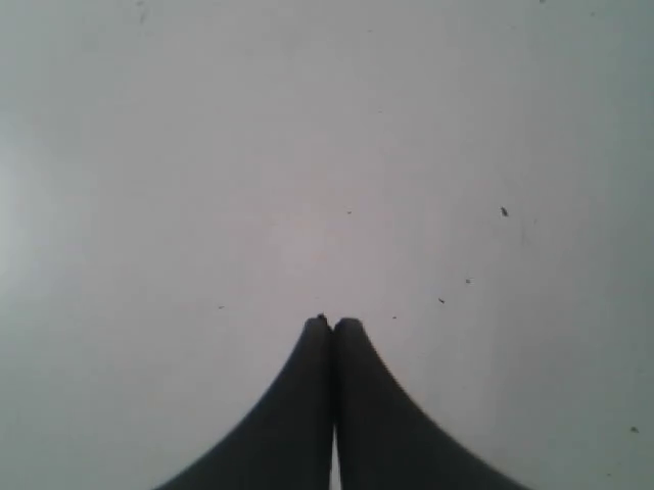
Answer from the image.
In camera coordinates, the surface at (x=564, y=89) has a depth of 256 millimeters.
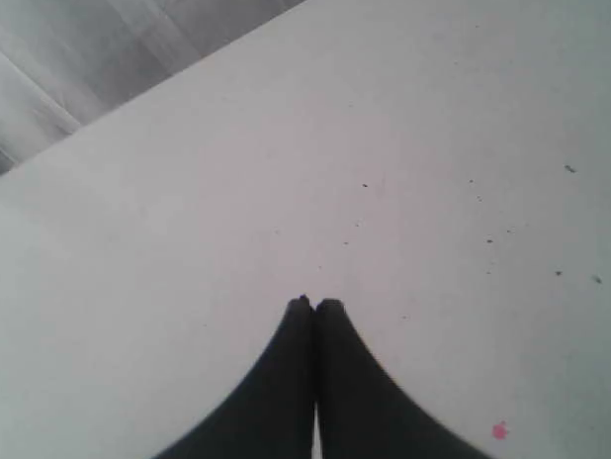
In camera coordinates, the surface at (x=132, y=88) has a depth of 774 millimeters.
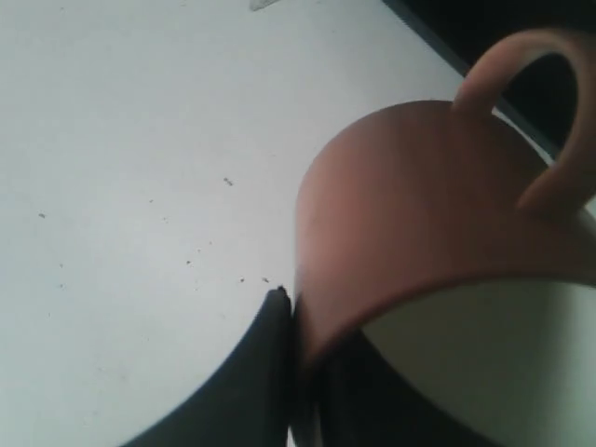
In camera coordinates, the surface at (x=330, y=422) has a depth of 67 millimeters.
